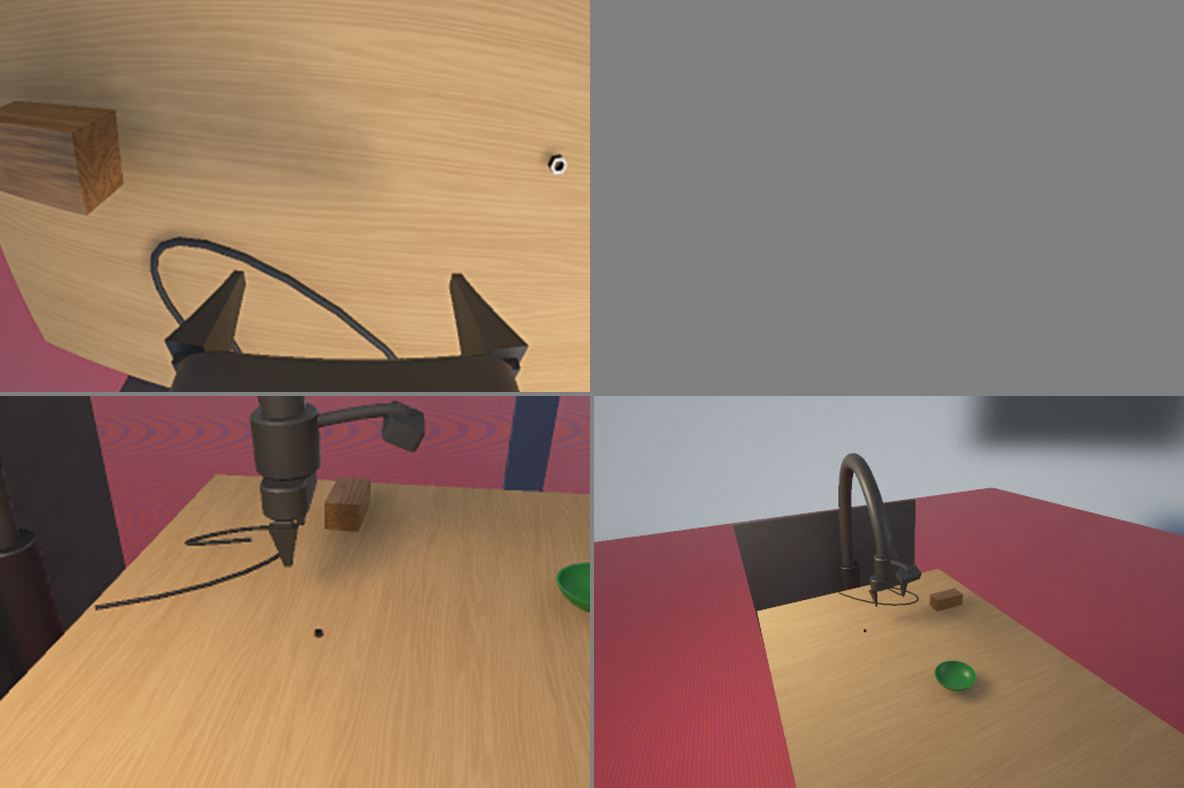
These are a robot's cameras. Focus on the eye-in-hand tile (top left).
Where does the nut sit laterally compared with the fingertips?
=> Looks like 120 mm to the right.
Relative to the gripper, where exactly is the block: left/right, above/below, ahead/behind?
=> Looks like 162 mm to the left, 56 mm up and 18 mm forward.
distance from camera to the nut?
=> I'd say 189 mm.
